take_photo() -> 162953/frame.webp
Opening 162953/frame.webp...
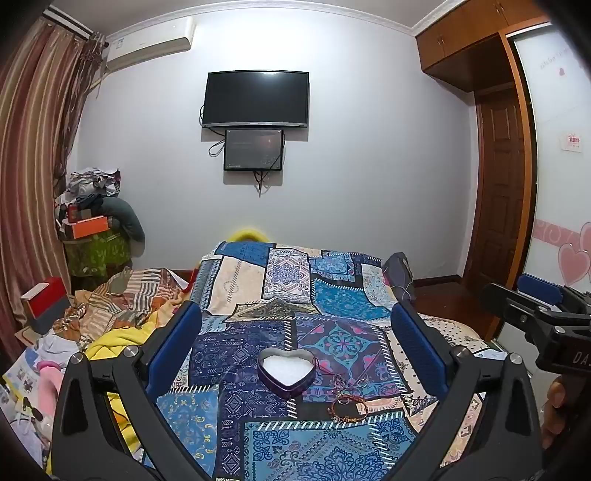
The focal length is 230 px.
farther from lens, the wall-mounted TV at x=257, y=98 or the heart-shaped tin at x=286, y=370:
wall-mounted TV
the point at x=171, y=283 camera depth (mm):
968
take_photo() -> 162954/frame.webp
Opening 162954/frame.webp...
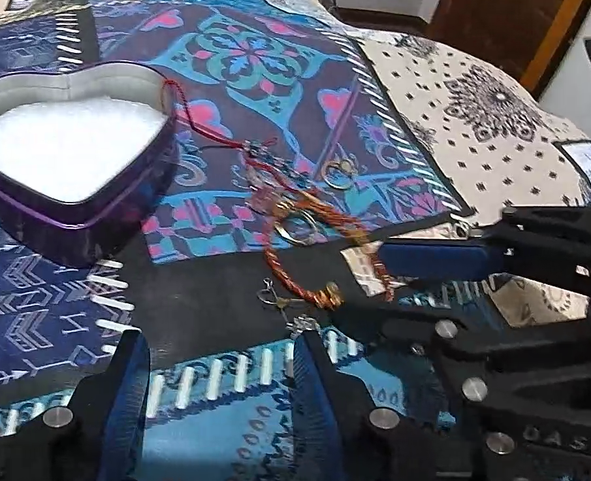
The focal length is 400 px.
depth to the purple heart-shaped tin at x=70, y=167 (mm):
138
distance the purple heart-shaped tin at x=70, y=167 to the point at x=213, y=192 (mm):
66
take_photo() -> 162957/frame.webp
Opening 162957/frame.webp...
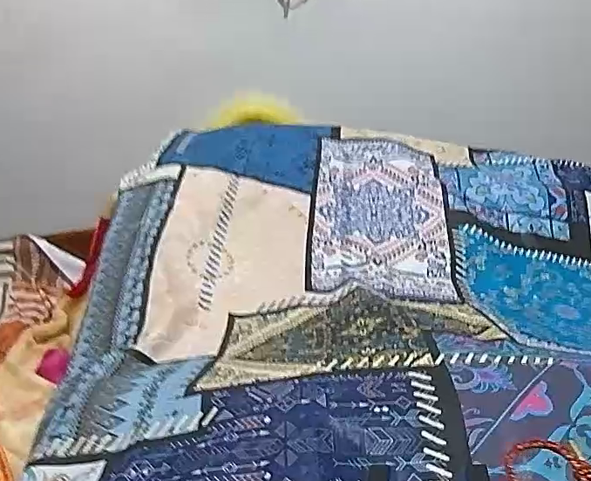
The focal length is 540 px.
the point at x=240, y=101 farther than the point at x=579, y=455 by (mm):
1167
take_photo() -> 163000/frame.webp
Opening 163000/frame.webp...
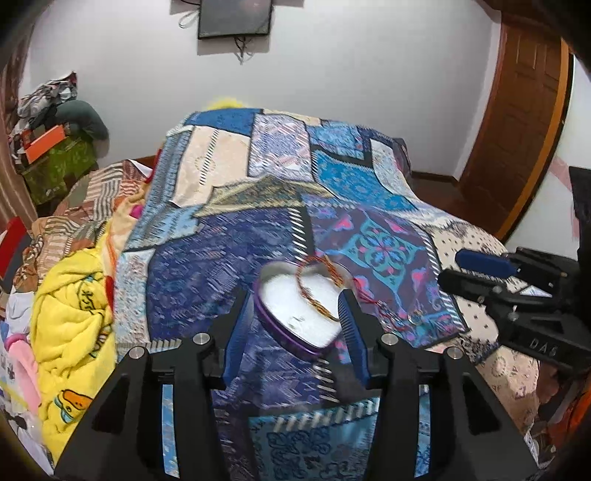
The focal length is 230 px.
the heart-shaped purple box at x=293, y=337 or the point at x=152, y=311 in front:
heart-shaped purple box at x=293, y=337
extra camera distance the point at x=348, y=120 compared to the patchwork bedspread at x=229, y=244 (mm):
1105
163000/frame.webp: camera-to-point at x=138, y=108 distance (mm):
988
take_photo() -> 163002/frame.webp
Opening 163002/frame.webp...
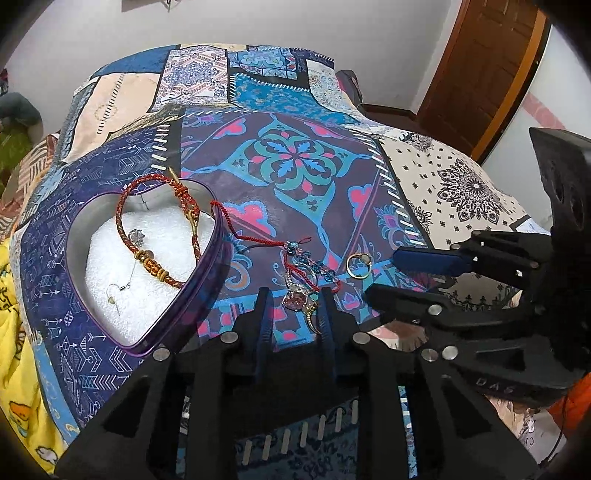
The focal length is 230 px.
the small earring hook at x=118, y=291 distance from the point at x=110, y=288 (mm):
6
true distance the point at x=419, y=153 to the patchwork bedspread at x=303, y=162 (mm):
177
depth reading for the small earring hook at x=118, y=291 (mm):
88
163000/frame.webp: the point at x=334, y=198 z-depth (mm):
386
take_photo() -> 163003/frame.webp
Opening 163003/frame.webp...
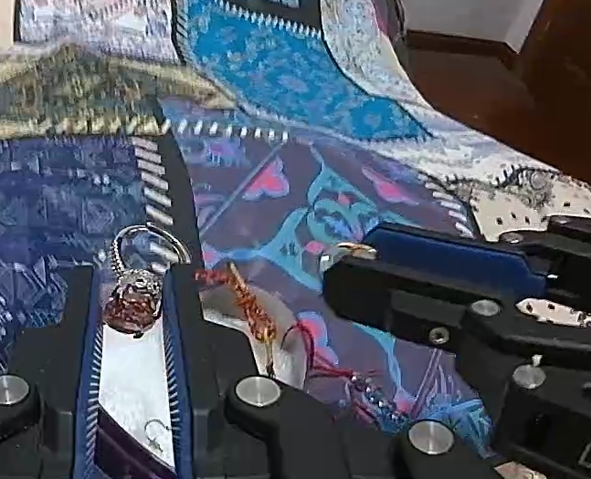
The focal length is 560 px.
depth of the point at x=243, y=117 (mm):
371
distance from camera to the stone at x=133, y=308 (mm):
120
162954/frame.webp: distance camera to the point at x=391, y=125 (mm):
271
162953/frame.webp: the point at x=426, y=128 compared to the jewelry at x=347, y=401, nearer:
jewelry at x=347, y=401
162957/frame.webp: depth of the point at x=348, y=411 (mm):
287
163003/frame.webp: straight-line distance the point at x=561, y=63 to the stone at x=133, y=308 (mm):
2244
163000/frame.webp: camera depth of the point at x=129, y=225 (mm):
377
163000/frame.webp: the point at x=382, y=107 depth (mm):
1317
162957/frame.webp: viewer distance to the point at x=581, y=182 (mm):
737
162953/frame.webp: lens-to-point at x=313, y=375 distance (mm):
340
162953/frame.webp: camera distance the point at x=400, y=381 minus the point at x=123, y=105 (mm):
-892
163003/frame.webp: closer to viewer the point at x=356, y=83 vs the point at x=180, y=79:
point at x=180, y=79
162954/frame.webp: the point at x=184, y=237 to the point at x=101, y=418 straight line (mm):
96
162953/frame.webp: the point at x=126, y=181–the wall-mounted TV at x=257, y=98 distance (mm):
1204
